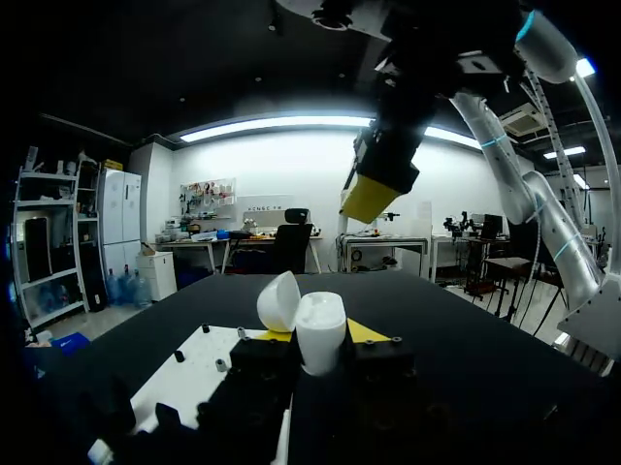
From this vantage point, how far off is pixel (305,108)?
2.75 m.

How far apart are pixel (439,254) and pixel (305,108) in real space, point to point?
3.25 m.

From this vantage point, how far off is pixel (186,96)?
2.13 m.

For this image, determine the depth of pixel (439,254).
3.07 m.

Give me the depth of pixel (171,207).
2.95 m.

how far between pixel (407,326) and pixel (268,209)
2.95 m.

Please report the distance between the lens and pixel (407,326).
0.29 m.

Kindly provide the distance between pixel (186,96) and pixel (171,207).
2.04 m.

